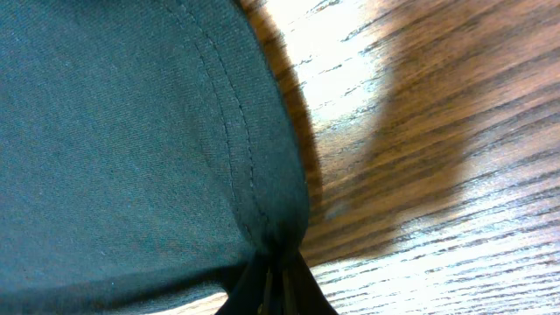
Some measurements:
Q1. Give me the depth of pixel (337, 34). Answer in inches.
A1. Its depth is about 2.5 in.

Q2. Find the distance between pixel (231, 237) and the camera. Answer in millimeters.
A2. The camera is 93 mm from pixel (231, 237).

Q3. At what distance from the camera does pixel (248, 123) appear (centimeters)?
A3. 7.6 cm from the camera.

